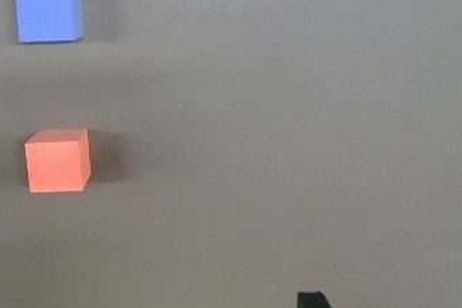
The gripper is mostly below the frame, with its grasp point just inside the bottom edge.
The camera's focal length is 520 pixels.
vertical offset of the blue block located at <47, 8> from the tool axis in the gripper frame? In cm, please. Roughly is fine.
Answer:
The TCP, moving up or down in the tool frame to center on the blue block located at <47, 8>, needs to go 12cm up.
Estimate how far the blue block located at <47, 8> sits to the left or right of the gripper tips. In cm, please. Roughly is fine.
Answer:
The TCP must translate sideways to align with the blue block located at <47, 8>, by 12cm to the left.
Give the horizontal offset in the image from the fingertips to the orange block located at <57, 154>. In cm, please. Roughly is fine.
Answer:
The side-to-side move that centers the gripper on the orange block located at <57, 154> is 12cm to the left.
